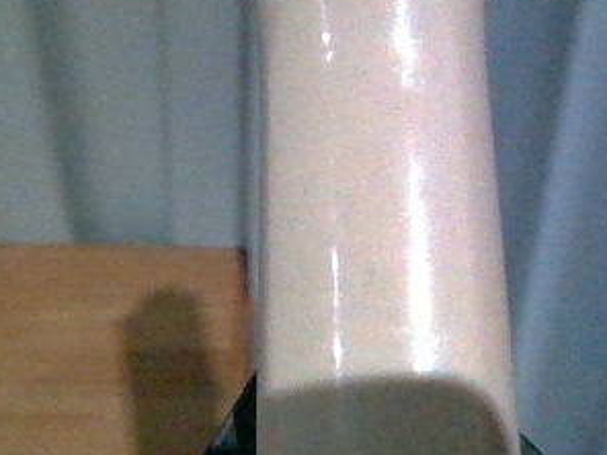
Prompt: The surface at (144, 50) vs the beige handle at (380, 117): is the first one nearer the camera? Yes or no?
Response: no

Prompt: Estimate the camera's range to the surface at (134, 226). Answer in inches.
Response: 29.5 in

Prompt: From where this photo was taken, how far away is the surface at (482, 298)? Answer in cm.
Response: 7.5 cm

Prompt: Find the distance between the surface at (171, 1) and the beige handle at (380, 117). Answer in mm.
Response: 596 mm

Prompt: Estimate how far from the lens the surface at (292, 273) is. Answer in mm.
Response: 75 mm

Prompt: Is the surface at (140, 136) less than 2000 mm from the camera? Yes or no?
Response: yes

